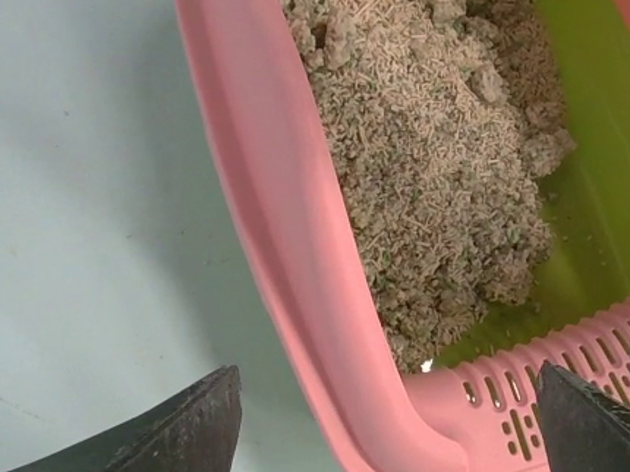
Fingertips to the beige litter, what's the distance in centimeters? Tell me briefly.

I'd put it at 28.4 cm.

